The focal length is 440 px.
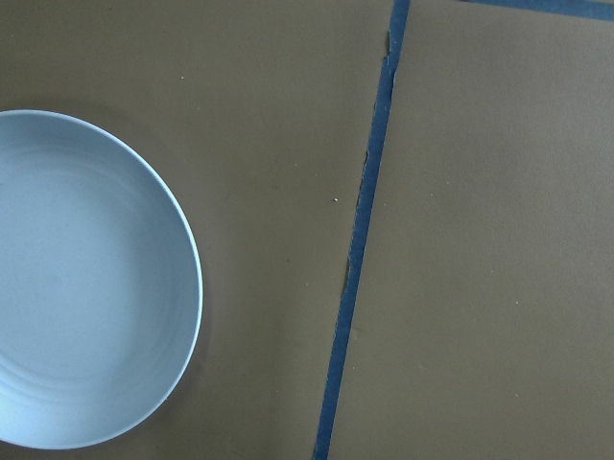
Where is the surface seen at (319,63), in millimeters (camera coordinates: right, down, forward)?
(8, -106, 284)

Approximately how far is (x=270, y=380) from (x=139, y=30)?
0.830 feet

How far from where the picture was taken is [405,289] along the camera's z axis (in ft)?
0.969

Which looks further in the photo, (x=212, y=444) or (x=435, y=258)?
(x=212, y=444)

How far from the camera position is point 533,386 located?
0.968 ft

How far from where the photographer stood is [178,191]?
301 millimetres

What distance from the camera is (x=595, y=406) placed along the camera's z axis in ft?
0.961

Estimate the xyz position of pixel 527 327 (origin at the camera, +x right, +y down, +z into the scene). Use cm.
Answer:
(14.5, 6.5, 29.1)

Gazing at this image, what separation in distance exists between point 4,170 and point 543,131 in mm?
351

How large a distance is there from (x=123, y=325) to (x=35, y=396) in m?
0.081

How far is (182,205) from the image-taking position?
0.302 metres

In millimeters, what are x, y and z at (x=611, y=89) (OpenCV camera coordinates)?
(188, -86, 271)

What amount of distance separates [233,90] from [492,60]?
0.541ft

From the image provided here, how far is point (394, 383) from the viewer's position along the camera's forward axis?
303 millimetres

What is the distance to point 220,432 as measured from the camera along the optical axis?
31.7cm

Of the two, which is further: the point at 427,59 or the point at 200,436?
the point at 200,436

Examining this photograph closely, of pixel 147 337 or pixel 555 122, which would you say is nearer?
pixel 555 122

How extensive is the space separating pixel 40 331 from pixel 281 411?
0.585 feet

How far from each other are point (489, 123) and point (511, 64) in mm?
38

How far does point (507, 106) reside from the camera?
27.8cm

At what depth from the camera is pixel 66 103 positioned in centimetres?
30.1
